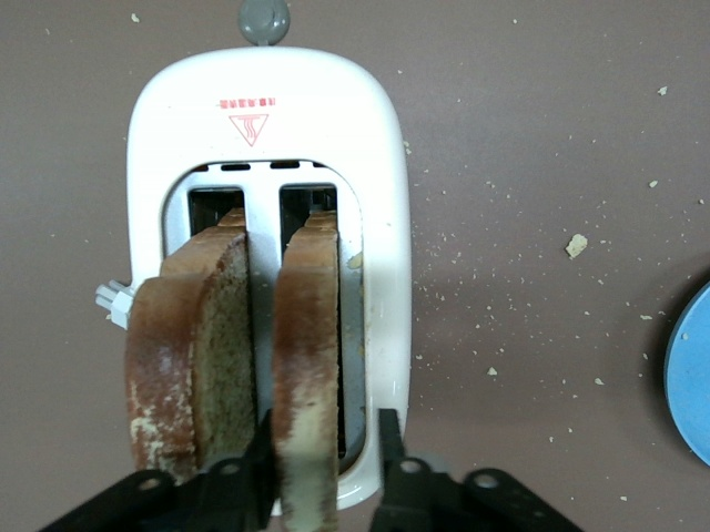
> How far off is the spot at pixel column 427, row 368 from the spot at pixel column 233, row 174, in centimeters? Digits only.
24.0
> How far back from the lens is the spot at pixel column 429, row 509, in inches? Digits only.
3.8
